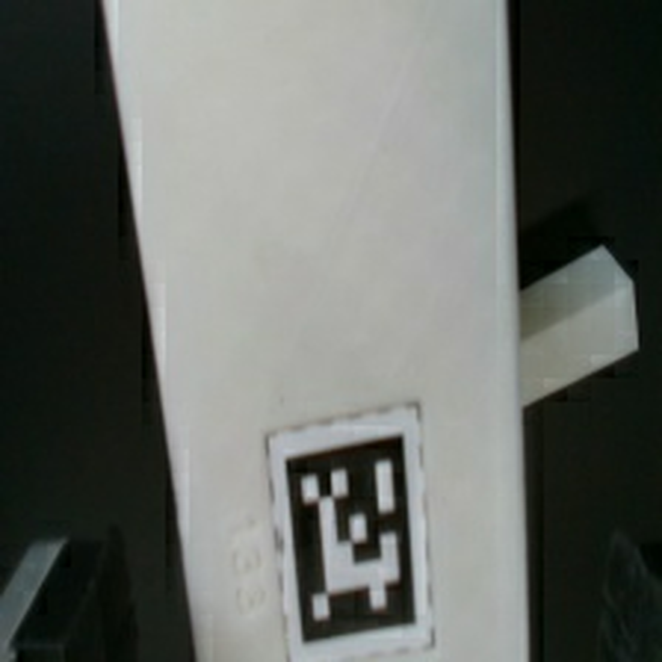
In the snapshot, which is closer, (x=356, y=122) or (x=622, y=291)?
(x=356, y=122)

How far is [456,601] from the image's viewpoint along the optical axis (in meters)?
0.082

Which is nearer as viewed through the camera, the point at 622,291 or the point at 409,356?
the point at 409,356

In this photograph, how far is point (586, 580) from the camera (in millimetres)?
292

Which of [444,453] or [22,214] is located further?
[22,214]

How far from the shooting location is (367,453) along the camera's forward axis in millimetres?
78

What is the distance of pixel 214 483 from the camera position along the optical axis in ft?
0.256

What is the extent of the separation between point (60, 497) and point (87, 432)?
0.114ft

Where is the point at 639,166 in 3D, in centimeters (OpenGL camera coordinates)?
(15.3, 4.5, -23.6)

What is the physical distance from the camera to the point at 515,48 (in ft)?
0.738

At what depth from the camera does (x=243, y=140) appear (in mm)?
71

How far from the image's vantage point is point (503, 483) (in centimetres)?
8.0

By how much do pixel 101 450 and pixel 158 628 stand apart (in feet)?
0.263

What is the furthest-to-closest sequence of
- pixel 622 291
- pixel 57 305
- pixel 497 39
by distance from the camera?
pixel 57 305 > pixel 622 291 > pixel 497 39

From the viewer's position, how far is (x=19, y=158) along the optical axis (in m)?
0.244

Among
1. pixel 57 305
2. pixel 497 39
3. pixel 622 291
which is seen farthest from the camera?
pixel 57 305

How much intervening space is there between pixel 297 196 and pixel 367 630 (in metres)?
0.044

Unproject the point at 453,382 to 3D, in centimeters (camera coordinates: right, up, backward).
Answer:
(1.9, -0.5, -7.6)

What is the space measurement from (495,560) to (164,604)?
27.8 centimetres

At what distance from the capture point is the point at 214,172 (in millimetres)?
72

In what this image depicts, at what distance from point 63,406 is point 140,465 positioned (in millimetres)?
48

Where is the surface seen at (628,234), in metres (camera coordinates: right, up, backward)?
(0.152, 0.027, -0.244)

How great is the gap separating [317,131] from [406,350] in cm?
2.4
